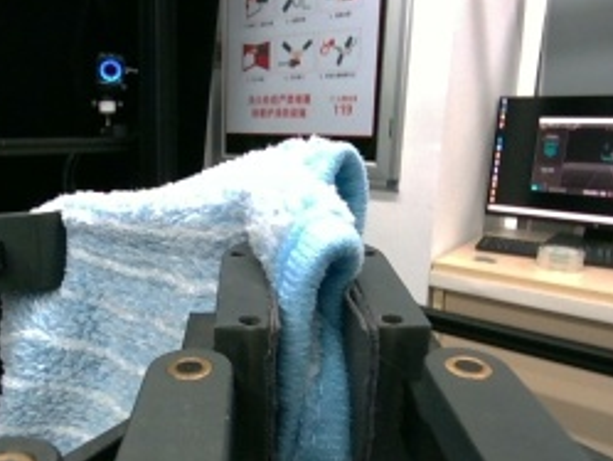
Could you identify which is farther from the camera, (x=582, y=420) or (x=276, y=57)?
(x=276, y=57)

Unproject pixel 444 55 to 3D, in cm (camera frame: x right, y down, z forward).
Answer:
(31.8, -40.7, 129.9)

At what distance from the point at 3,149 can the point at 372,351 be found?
1.303 m

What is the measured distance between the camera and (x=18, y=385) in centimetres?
15.6

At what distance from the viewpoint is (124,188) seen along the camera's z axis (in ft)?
5.037

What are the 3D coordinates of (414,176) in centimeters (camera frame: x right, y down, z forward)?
(26.7, -13.5, 138.2)

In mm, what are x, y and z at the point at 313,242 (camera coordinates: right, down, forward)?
(1, 2, 87)

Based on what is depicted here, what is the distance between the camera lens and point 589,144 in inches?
61.15

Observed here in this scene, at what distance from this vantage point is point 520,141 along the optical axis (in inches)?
64.92

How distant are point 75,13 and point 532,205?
137.9 centimetres

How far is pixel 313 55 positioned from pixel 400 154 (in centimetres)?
35.8

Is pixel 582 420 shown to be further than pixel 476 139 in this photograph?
No

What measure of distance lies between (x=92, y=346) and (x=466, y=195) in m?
1.494

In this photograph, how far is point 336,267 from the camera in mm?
91

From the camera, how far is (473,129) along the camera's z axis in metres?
1.515

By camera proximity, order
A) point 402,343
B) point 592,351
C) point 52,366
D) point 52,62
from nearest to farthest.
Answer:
point 402,343
point 52,366
point 592,351
point 52,62

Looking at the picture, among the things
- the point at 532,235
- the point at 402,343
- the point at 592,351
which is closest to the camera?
the point at 402,343

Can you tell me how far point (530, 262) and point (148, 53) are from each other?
112.9 cm

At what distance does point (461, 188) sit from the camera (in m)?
1.506

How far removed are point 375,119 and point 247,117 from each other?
41.5 centimetres

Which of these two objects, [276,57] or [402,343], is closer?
[402,343]

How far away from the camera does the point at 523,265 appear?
141.0 centimetres

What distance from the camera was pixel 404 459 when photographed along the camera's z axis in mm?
79
